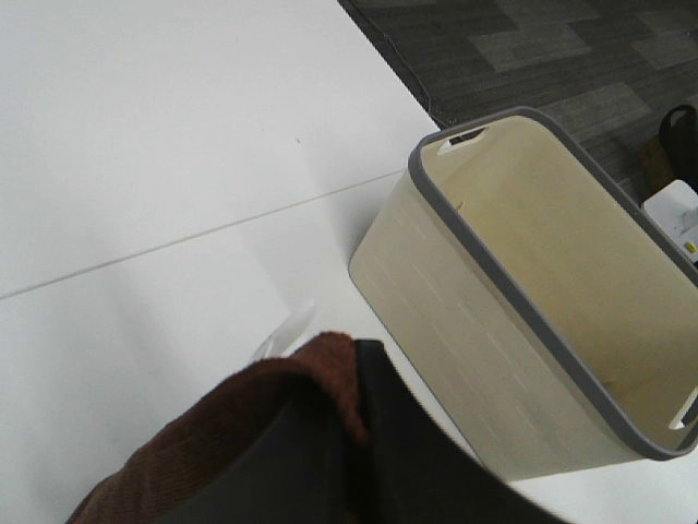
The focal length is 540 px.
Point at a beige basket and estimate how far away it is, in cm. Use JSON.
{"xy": [539, 370], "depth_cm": 48.4}
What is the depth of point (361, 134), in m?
0.84
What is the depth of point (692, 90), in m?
3.47
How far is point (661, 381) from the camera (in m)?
0.59
